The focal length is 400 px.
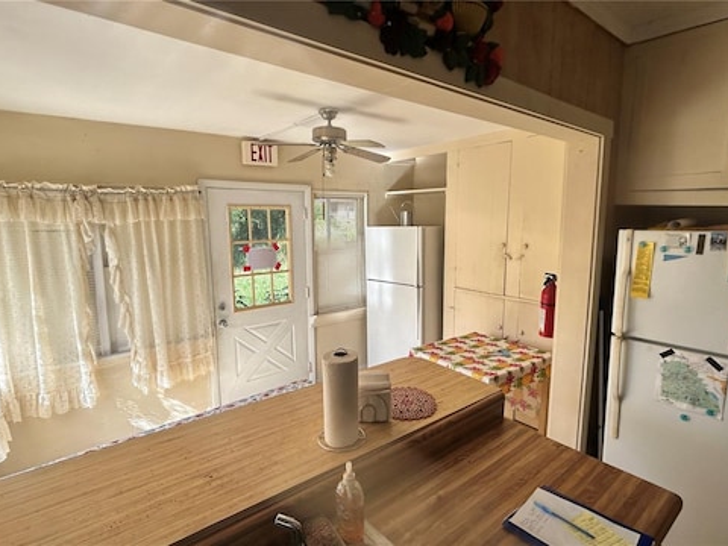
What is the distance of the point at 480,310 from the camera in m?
2.89

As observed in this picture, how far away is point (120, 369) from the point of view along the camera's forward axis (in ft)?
9.30

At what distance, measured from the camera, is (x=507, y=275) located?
2682 mm

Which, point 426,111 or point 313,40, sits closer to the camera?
point 313,40

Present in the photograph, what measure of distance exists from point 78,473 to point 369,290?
9.20 feet

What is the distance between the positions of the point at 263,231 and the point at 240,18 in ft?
8.59

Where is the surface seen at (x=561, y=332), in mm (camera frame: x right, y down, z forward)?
(1094, 330, 2134)

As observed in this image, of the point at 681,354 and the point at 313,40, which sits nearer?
the point at 313,40

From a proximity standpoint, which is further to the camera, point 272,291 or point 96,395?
point 272,291

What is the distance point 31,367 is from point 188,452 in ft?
6.97

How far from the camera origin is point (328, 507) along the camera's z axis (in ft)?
3.21

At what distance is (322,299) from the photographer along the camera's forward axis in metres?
3.77

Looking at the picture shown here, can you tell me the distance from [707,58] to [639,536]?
1917mm

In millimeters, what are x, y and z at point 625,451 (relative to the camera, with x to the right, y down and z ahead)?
(1246, 847, 1826)

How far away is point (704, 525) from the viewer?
1.62 m

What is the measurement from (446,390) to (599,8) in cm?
165

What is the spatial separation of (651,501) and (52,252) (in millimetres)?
3168

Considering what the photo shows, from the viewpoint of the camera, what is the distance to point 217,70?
67.8 inches

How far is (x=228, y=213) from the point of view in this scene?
314 cm

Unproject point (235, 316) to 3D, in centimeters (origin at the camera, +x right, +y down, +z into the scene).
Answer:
(-104, 35, 329)

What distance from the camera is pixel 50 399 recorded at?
2.56 meters

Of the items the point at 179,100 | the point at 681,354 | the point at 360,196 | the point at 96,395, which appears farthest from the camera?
the point at 360,196

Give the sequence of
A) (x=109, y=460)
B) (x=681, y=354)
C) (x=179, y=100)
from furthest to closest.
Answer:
(x=179, y=100) > (x=681, y=354) > (x=109, y=460)
